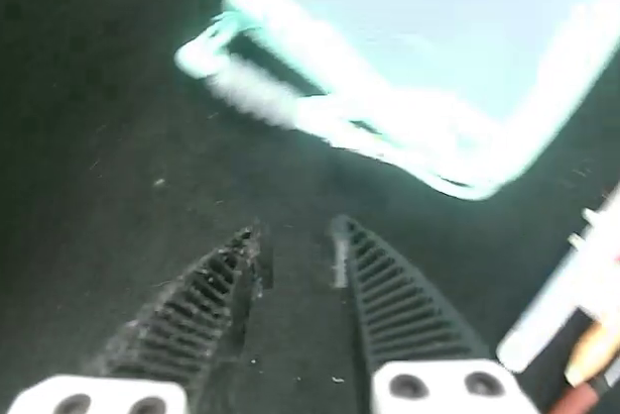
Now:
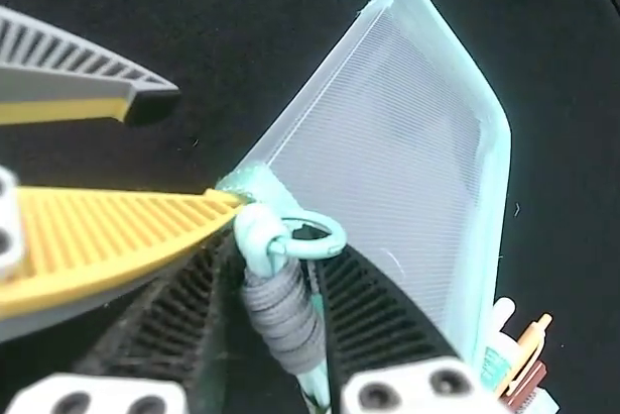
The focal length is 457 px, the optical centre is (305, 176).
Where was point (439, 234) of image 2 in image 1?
[605, 40]
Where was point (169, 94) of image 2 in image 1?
moved
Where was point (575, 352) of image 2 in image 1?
out of view
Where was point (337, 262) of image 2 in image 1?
on the gripper
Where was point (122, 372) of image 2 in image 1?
on the gripper
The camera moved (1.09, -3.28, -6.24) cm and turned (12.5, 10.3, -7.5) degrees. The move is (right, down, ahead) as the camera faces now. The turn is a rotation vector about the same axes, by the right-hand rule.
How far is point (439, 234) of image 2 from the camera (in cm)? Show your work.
In image 1: (605, 40)
Lens distortion: small
With the camera's turn undone = (605, 40) rotated by (-12.5, -10.3, 7.5) degrees = (499, 181)
Disparity in x = 499 − 439 = 60 px
Pixels from centre = 499 − 305 = 194 px
Depth = (focal length × move right − pixels from centre × move ahead) ÷ disparity = (457 × 1.09 − 194 × (-6.24)) ÷ 60 = (498.13 − (-1210.56)) ÷ 60 = 1708.69 ÷ 60 = 28.5 cm
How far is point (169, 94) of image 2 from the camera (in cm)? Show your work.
In image 1: it moved, so can't triangulate
Estimated depth ≈ 14.9 cm
